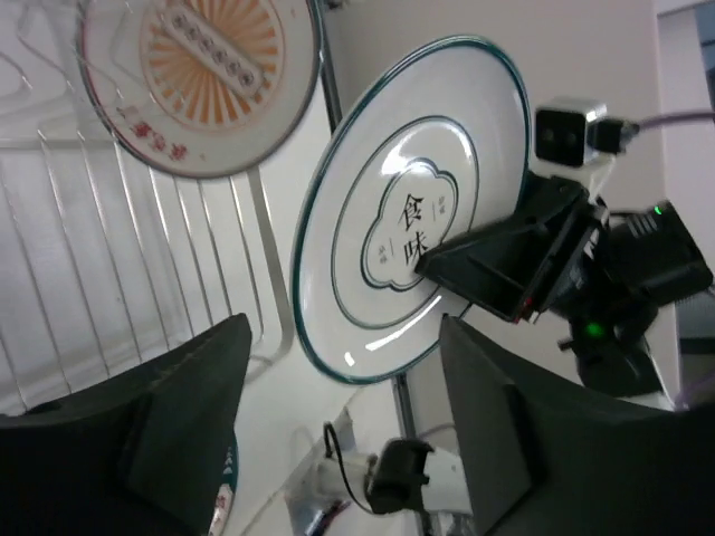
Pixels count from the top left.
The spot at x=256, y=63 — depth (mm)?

Maybe 340 mm.

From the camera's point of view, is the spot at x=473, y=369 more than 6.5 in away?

no

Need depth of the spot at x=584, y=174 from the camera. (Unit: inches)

Around 11 in.

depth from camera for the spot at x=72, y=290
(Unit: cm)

The spot at x=72, y=290 sits about 34 cm away.

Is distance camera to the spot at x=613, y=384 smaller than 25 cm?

no

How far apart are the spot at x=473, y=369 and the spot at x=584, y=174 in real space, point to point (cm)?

Straight line: 23 cm.

